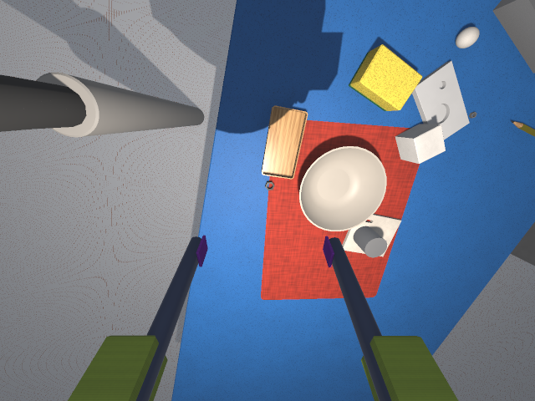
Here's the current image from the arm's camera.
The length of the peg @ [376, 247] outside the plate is 5 cm.
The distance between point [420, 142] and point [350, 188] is 14 cm.
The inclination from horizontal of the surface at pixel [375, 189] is 61 degrees.
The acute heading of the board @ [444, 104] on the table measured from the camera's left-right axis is 54 degrees.
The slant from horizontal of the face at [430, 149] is 0 degrees.
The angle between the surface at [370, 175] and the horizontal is 53 degrees.
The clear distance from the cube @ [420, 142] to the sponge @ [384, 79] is 5 cm.
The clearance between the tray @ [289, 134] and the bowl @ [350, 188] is 2 cm.
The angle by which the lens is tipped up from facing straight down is 22 degrees.
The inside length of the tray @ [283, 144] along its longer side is 12 cm.
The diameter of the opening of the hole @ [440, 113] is 3 cm.
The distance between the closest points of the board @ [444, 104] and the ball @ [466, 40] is 2 cm.
